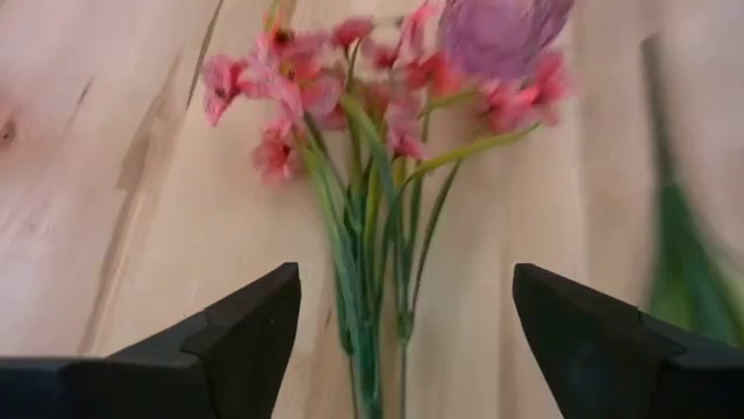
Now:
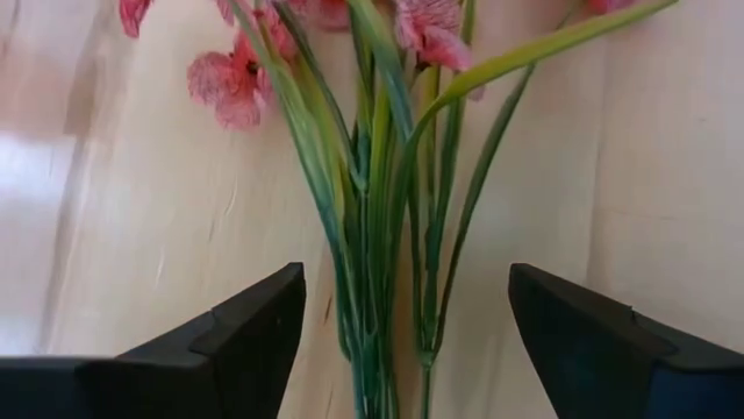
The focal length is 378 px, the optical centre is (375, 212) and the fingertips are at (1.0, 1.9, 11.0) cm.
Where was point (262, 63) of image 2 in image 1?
[292, 148]
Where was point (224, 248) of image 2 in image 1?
[249, 275]
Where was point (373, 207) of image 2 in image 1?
[367, 242]
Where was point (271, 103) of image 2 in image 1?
[294, 173]
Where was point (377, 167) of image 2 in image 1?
[371, 213]
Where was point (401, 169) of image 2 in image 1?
[389, 214]
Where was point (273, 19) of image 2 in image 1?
[300, 124]
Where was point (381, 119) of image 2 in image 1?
[372, 186]
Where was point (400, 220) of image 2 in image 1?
[387, 248]
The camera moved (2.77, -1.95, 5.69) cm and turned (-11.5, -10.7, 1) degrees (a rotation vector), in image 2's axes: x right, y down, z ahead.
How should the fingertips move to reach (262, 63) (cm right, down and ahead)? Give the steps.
Match in image 1: (292, 148)
Lens distortion: small
With the camera's turn undone = (292, 148) rotated by (11.5, 10.7, -1) degrees = (360, 69)
Shift in x = 360 - 262 = 98 px
Pixels from centre = 360 - 375 = -15 px
Depth = (focal length · move right - pixels from centre · move ahead) / shift = (378 · 2.77 - (-15) · 5.69) / 98 = (1047.06 - (-85.35)) / 98 = 1132.41 / 98 = 11.6 cm
Right of the camera = (x - centre x) · depth / focal length = (262 - 375) · 11.6 / 378 = -3.5 cm
Down from the camera = (y - centre y) · depth / focal length = (63 - 212) · 11.6 / 378 = -4.6 cm
Offset = (right, down, depth) - fingertips = (-3.5, -4.6, 11.6) - (1.0, 1.9, 11.0) = (-4.5, -6.5, 0.6) cm
Is that point where the fingertips would close? no
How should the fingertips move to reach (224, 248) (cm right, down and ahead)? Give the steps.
Match in image 1: (249, 275)
Lens distortion: small
With the camera's turn undone = (249, 275) rotated by (11.5, 10.7, -1) degrees = (325, 199)
Shift in x = 325 - 224 = 101 px
Pixels from centre = 325 - 375 = -50 px
Depth = (focal length · move right - pixels from centre · move ahead) / shift = (378 · 2.77 - (-50) · 5.69) / 101 = (1047.06 - (-284.5)) / 101 = 1331.56 / 101 = 13.2 cm
Right of the camera = (x - centre x) · depth / focal length = (224 - 375) · 13.2 / 378 = -5.3 cm
Down from the camera = (y - centre y) · depth / focal length = (248 - 212) · 13.2 / 378 = 1.3 cm
Offset = (right, down, depth) - fingertips = (-5.3, 1.3, 13.2) - (1.0, 1.9, 11.0) = (-6.3, -0.6, 2.2) cm
Is that point where the fingertips would close? no
